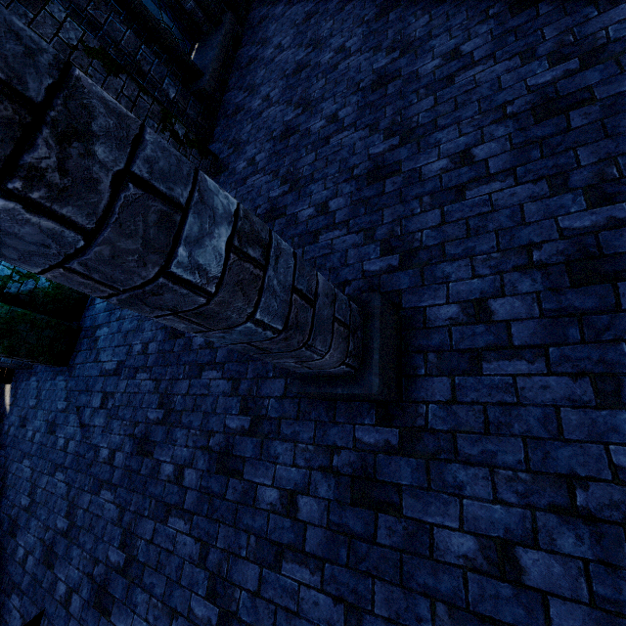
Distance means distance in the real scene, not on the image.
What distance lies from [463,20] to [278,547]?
5.59m

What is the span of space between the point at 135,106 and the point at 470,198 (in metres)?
4.75

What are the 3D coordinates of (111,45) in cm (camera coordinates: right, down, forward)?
(-311, -413, 484)

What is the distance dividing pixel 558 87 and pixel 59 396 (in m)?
8.22

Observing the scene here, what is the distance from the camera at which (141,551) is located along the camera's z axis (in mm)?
3273

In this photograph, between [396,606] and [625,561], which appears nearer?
[625,561]

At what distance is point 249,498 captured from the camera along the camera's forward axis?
2.78m

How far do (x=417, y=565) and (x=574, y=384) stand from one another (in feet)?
4.79

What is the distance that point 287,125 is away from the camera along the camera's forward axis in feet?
15.8

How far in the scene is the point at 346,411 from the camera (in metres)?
2.58

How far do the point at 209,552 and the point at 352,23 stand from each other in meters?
7.07

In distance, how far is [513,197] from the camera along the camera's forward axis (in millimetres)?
2459

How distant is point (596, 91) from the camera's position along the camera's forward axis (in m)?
2.40

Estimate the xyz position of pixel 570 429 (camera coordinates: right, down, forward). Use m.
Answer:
(1.47, 0.67, 1.79)

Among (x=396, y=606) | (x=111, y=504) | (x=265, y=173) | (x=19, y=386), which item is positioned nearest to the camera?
(x=396, y=606)

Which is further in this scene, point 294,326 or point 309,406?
point 309,406

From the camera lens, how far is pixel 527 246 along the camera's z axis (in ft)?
7.43

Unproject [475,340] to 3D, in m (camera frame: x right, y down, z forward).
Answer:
(1.16, 0.20, 2.23)

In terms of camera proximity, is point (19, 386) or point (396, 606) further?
point (19, 386)

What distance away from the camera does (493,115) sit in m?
2.83

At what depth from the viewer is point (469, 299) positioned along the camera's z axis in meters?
2.36

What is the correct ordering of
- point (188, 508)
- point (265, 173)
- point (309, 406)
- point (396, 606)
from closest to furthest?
point (396, 606) → point (309, 406) → point (188, 508) → point (265, 173)

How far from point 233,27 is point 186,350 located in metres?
7.11
